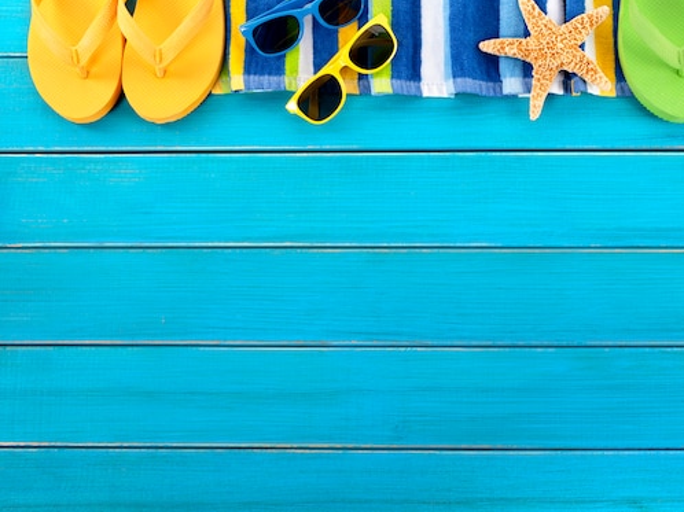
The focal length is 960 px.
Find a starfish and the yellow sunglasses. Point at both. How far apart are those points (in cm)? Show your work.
Starfish: at (551, 50), depth ≈ 103.6 cm
Yellow sunglasses: at (330, 77), depth ≈ 104.4 cm
Offset across the image ≈ 24.1 cm
Depth offset = 104.4 - 103.6 = 0.8 cm
Straight-line distance = √(offset across the image² + depth offset²) = √(24.1² + 0.8²) = 24.1 cm
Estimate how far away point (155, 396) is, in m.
1.080
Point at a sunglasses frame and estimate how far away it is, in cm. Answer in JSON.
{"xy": [302, 11], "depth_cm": 103.8}
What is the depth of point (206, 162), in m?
1.085
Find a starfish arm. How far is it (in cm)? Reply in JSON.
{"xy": [540, 89], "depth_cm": 104.3}
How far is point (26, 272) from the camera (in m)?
1.087
